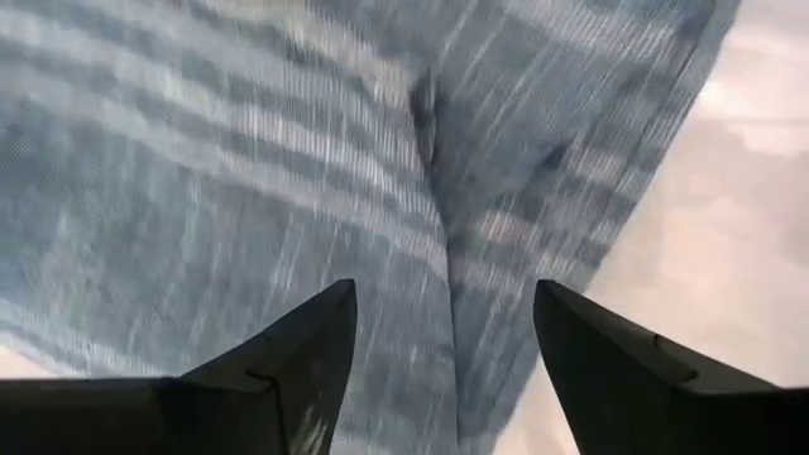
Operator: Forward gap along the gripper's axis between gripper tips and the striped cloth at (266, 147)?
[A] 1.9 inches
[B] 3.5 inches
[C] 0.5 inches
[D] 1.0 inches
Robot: A
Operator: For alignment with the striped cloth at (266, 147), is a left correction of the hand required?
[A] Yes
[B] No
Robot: A
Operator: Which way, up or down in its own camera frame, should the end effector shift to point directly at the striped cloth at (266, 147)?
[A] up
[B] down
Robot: A
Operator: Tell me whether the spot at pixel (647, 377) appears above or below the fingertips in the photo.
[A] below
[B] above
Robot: A
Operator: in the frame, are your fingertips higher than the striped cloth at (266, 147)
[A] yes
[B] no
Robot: B
